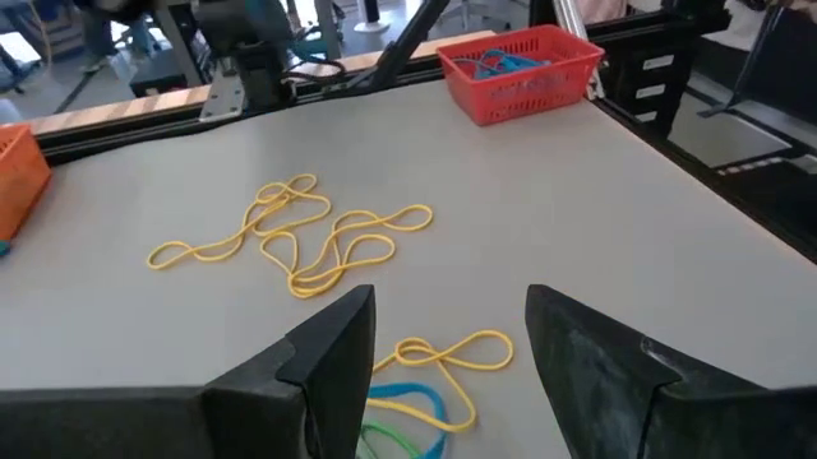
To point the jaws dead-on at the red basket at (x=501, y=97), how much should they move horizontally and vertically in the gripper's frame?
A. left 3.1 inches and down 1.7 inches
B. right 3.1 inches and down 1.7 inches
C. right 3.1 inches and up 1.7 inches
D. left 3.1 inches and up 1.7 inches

C. right 3.1 inches and up 1.7 inches

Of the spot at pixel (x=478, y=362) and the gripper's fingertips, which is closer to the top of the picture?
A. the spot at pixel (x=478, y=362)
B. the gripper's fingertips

B. the gripper's fingertips

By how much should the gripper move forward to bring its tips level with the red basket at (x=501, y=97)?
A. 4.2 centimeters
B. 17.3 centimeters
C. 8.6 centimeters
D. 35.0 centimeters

D. 35.0 centimeters

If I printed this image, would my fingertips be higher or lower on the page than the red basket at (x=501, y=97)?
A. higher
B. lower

B. lower

